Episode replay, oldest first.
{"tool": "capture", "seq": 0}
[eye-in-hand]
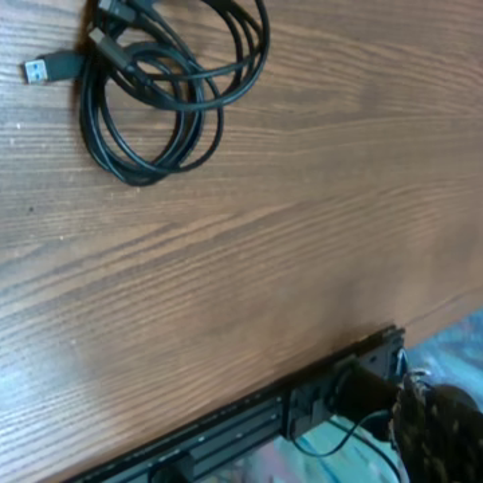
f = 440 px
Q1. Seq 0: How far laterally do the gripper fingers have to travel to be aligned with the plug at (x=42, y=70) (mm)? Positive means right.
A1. -92

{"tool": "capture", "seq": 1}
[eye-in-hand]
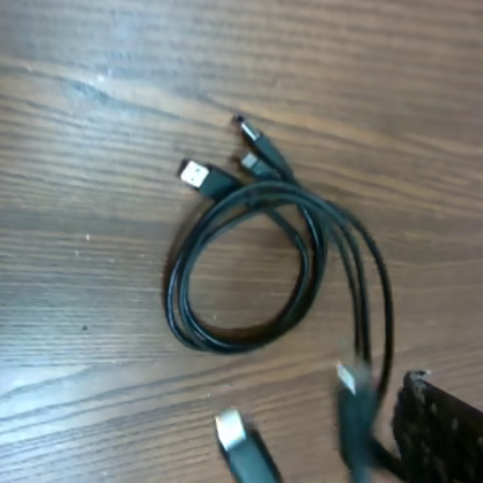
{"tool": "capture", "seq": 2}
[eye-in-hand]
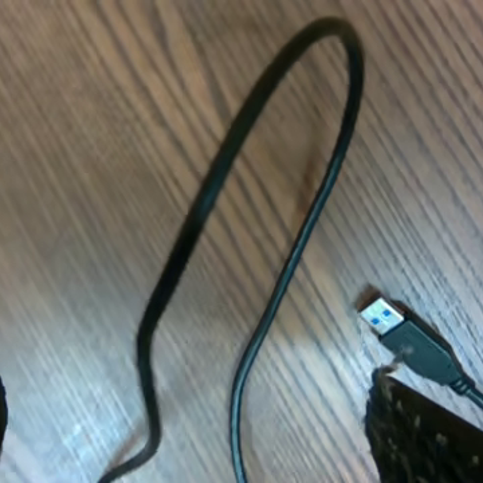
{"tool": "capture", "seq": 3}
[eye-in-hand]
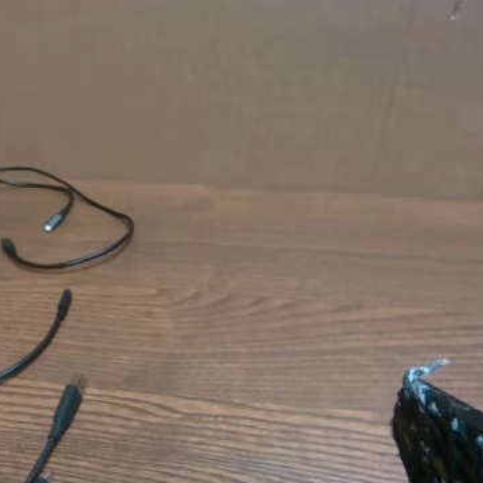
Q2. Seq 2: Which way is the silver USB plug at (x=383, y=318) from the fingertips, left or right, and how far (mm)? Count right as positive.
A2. +78

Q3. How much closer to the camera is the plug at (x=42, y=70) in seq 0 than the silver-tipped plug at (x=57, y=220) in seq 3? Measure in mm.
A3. 242

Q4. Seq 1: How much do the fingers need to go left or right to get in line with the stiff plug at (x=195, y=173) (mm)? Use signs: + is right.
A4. +4

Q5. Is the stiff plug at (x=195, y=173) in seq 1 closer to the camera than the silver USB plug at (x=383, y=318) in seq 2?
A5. Nope

